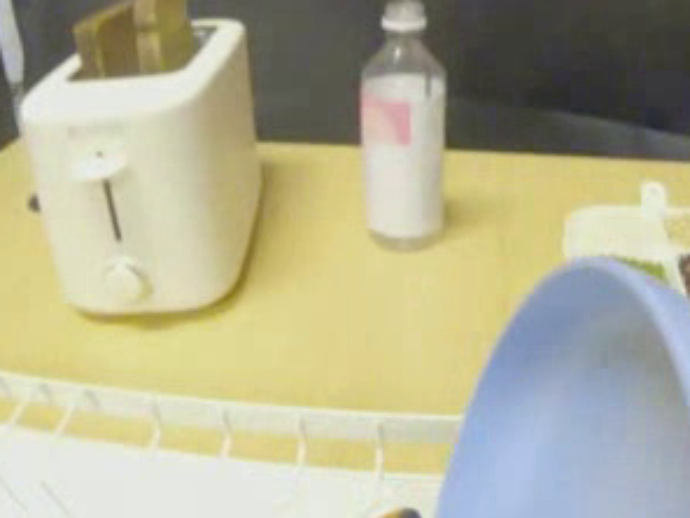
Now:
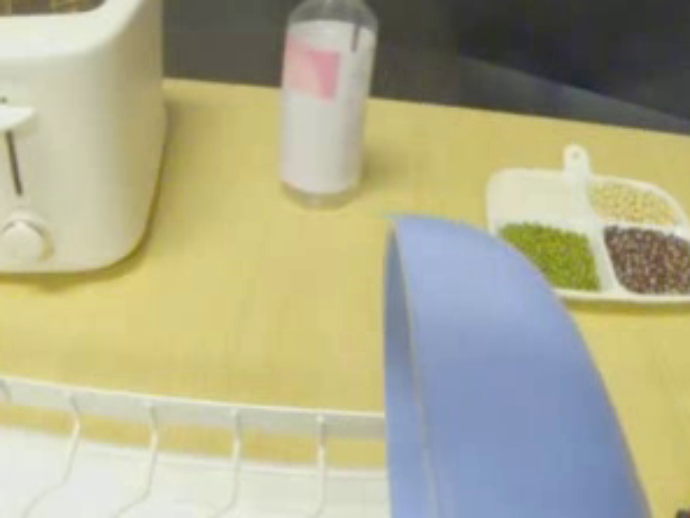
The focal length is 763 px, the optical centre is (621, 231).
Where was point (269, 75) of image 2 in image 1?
[351, 131]
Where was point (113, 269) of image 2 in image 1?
[210, 309]
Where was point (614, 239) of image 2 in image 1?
[689, 266]
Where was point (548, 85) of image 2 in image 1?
[626, 128]
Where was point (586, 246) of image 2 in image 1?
[663, 273]
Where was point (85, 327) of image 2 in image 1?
[184, 360]
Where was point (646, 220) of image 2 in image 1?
out of view
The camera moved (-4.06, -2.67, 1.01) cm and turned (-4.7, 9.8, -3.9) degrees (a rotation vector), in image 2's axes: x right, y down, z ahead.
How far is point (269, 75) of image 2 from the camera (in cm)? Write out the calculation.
Same point in image 1: (351, 131)
Lens distortion: too large to triangulate
Depth ≈ 83.2 cm
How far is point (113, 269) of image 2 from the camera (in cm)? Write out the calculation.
Same point in image 1: (210, 309)
Lens distortion: too large to triangulate
Depth ≈ 41.5 cm
